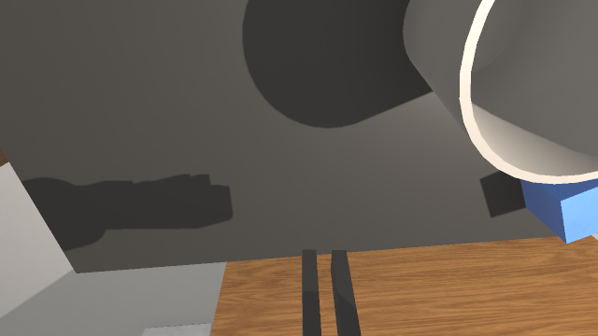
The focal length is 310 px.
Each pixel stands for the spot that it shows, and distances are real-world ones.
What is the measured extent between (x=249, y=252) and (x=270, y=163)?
77 millimetres

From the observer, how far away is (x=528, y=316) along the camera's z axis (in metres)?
0.551

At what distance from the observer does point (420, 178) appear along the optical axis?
20.3 centimetres

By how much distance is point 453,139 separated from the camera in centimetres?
19.0

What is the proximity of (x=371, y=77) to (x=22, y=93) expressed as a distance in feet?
0.620

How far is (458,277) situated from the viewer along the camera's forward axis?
2.079 ft

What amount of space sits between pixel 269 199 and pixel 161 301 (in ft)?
5.753

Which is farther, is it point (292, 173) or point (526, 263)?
point (526, 263)

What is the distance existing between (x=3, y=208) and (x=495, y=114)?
181.8cm

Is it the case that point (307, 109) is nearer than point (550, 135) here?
No

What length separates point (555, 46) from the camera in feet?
0.450

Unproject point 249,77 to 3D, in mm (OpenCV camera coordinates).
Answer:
(-27, -49, 168)

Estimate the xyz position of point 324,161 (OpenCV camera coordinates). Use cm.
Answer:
(1.6, -0.4, 19.4)

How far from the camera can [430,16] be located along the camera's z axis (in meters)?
0.114

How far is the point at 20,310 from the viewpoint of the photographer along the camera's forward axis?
1651 millimetres

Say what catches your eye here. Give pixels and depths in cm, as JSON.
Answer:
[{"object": "cube", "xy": [564, 207], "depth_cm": 17.3}, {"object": "cup", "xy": [515, 79], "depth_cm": 14.8}]

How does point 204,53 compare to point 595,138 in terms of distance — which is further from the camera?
point 204,53

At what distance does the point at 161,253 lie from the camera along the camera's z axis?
22.7 cm
